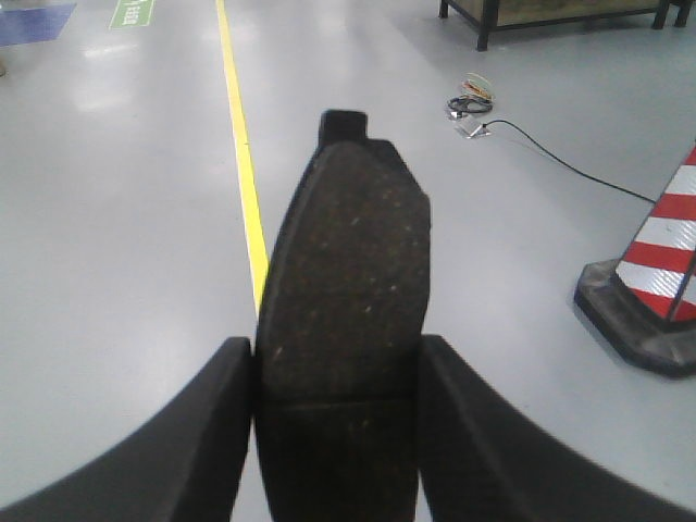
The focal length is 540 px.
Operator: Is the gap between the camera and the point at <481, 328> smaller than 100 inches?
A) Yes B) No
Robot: A)
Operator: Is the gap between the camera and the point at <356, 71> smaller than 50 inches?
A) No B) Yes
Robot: A)
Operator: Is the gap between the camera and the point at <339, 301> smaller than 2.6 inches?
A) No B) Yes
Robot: A)
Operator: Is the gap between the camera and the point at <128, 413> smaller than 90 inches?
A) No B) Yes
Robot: B)
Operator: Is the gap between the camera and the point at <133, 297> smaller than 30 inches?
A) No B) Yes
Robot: A)
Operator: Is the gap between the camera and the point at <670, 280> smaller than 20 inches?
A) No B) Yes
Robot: A)
